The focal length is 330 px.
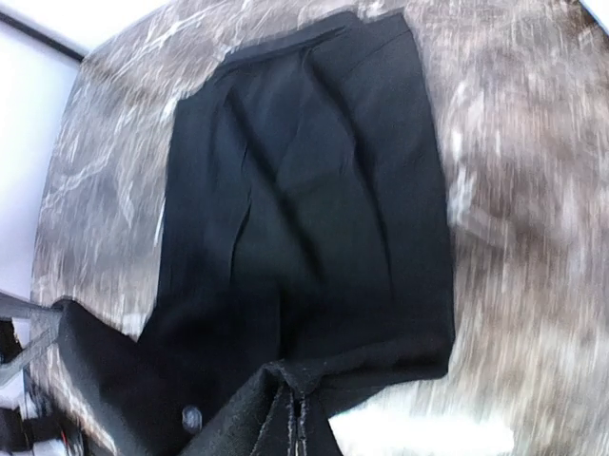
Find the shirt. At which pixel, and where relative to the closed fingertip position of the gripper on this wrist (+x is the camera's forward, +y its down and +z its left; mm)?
[314,190], offset (149, -80, -13)

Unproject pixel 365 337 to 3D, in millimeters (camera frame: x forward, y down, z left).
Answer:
(209, 74, -47)

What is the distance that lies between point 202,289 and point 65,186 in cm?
39.6

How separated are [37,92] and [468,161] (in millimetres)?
811

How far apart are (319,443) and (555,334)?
19.3cm

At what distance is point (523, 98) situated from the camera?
0.190m

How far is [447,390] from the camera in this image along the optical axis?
18.5cm

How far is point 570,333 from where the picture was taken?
15.4cm

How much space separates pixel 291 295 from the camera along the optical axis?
0.784 ft

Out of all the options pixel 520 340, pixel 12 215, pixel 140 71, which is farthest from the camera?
pixel 12 215

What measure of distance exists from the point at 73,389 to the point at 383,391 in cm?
45.9

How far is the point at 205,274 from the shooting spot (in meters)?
0.279

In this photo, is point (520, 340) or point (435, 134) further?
point (435, 134)

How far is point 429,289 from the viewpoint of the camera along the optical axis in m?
0.200

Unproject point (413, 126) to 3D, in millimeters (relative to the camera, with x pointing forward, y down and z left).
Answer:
(225, -76, -88)

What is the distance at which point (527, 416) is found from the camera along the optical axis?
156mm

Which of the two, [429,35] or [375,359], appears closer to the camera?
[375,359]

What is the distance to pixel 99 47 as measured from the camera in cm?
53.3
